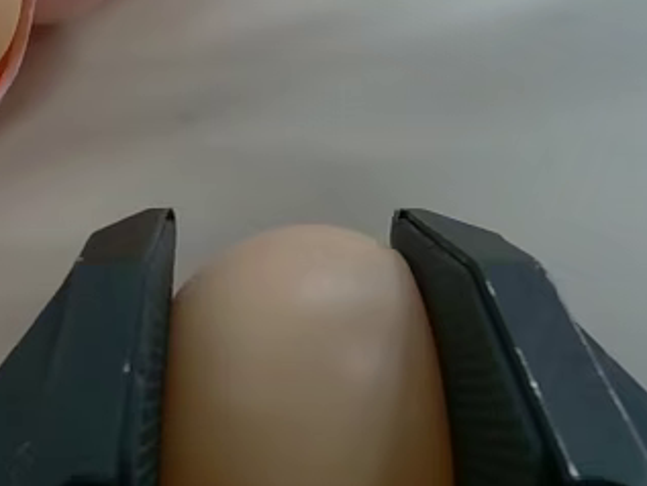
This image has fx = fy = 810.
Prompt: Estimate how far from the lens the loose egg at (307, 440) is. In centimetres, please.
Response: 7.2cm.

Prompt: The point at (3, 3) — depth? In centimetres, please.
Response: 11.5cm.

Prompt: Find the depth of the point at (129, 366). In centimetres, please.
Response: 6.3cm.

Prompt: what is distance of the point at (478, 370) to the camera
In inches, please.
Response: 2.8in.

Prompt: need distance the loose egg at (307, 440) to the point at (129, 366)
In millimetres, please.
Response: 18mm.

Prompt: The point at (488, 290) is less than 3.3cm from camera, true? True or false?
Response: False.

